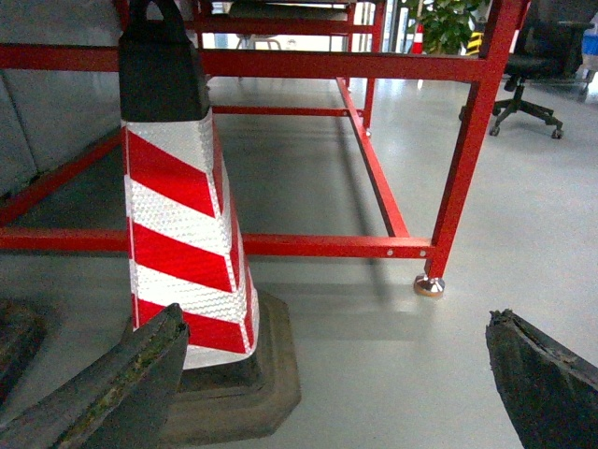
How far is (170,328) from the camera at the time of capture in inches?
3.62

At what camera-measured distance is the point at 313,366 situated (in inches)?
30.03

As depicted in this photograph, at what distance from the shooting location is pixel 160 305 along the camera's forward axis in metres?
0.572

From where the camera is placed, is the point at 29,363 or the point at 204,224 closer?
the point at 204,224

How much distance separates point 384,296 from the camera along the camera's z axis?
941mm

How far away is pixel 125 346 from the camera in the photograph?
0.267 feet

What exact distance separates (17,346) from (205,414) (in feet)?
1.299

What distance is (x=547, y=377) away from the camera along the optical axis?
7.8 centimetres

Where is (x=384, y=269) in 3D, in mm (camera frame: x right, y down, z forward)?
(215, 104, 1030)

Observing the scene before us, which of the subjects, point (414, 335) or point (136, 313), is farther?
point (414, 335)

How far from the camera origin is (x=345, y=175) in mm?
1555

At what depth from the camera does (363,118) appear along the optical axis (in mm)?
1994

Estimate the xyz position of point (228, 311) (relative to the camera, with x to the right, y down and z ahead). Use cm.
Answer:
(-12.4, 12.8, 59.8)

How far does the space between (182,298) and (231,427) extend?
24.1 centimetres

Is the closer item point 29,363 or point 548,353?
point 548,353

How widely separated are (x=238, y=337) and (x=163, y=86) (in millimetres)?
397

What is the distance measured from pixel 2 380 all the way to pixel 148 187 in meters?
0.484
